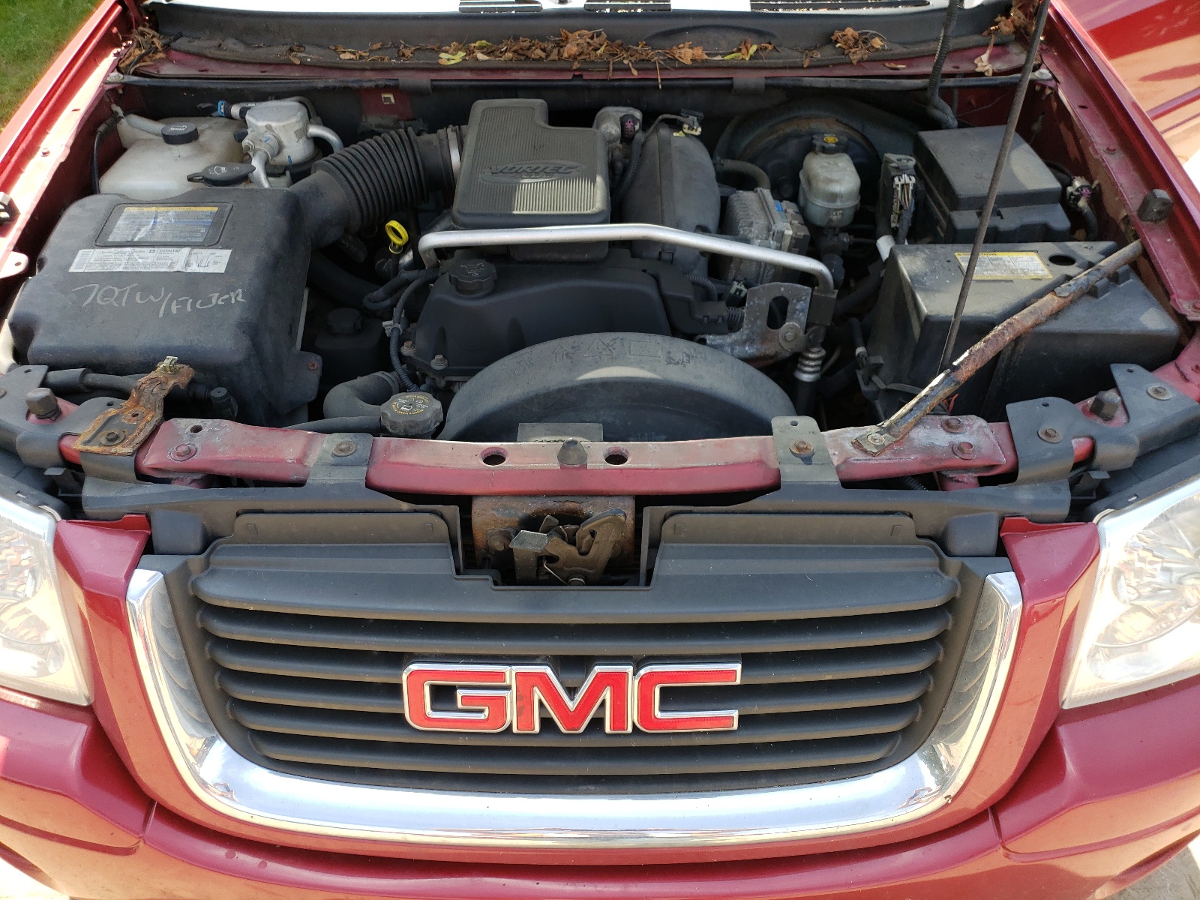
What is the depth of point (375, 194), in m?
1.371
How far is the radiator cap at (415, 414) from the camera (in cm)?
99.1
